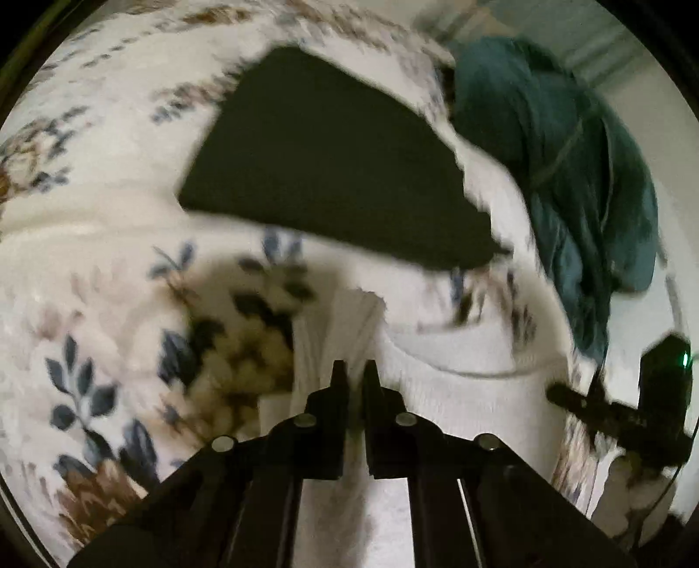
Q1. Camera-to-spot at <511, 219> range?
A1. 0.351 metres

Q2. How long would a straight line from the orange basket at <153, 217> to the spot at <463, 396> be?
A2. There isn't an orange basket in this view.

Q3. At which pixel can you see the white garment, and how far away, in metres?
A3. <461, 379>, 0.211 metres

Q4. At which pixel can you see a folded dark garment, and how far away, in metres?
A4. <331, 161>, 0.195 metres

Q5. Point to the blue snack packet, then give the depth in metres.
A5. This image doesn't seem to have a blue snack packet in it.

